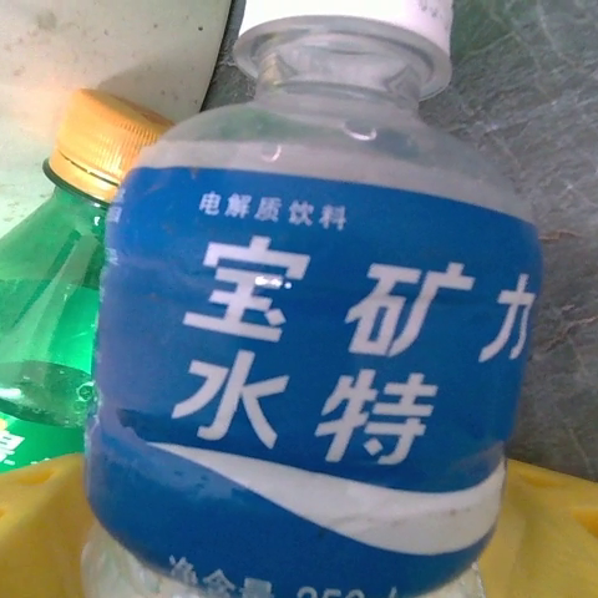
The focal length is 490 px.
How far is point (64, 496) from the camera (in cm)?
7.7
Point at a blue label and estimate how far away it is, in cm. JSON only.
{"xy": [304, 361], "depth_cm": 5.6}
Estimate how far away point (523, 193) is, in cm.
8.8
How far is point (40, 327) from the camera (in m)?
0.102
